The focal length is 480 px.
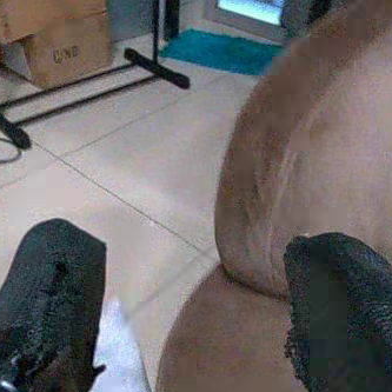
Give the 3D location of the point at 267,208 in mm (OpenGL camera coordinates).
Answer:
(68, -13, -464)

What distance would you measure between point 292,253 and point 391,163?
1.363 ft

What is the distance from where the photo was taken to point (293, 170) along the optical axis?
453mm

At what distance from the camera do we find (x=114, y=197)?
1220mm

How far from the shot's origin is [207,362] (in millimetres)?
488

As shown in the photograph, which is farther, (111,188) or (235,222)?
(111,188)

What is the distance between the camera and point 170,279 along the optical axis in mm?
1028

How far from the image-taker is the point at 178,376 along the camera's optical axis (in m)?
0.487

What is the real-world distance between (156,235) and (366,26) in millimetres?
744

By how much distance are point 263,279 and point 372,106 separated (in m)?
0.199

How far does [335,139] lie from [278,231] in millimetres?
101

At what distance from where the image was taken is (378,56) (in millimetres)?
461

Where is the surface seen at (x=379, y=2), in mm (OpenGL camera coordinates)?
(185, 195, -500)

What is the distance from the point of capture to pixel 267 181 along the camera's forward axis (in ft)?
1.511

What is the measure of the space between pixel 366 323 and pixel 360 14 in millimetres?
486

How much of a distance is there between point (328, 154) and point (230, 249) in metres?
0.138

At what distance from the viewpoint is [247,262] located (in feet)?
1.624

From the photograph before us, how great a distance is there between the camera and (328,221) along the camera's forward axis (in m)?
0.476

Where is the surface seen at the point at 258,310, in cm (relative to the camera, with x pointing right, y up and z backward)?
(6.8, -12.7, -53.4)

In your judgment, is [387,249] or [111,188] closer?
[387,249]
